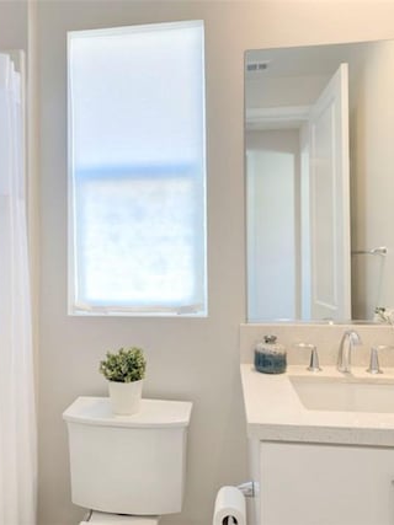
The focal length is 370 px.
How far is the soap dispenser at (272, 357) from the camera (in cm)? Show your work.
Opposite edges: (270, 334), (270, 374)
Actual size ≈ 14.1 cm
Size in pixels = 374 - 334 = 40 px
Distance from the camera = focal length · actual size / size in pixels = 370 · 14.1 / 40 = 130.4 cm
